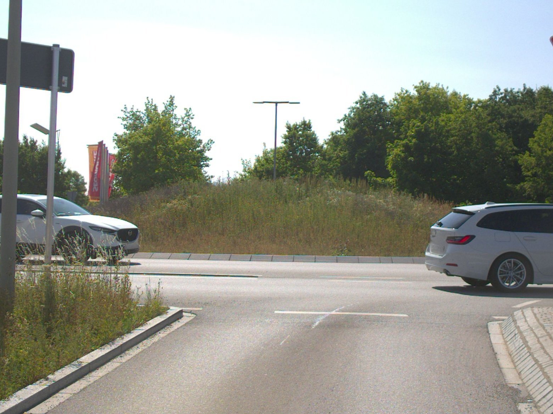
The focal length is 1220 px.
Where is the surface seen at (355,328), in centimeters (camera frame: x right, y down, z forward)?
(89, 134, 1356)

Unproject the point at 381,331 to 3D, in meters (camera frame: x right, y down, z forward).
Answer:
(1.14, 1.35, 13.21)

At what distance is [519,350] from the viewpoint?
11.9 m

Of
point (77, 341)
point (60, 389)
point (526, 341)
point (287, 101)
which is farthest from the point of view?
point (287, 101)

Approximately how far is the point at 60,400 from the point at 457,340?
5.30 metres

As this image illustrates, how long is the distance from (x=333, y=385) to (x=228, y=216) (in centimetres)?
2905

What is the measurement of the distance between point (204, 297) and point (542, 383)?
8.12 m

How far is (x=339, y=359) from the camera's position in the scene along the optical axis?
35.8ft

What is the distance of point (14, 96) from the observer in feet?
39.8

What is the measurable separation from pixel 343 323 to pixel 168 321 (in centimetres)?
216

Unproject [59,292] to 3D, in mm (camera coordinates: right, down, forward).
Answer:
(-2196, 862, 12282)

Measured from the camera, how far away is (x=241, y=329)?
42.9 feet

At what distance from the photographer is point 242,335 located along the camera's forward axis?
491 inches

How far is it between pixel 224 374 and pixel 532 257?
34.8 ft

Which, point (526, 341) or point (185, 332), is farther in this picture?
point (185, 332)

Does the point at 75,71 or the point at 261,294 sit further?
the point at 261,294

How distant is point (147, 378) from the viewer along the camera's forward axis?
31.4 ft

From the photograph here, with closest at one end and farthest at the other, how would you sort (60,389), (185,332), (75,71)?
(60,389), (185,332), (75,71)

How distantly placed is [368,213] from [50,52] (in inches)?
941

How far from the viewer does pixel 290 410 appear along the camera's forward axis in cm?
834

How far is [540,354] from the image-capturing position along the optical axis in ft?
35.2

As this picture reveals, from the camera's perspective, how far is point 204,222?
38.5m

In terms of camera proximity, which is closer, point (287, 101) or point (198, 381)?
point (198, 381)
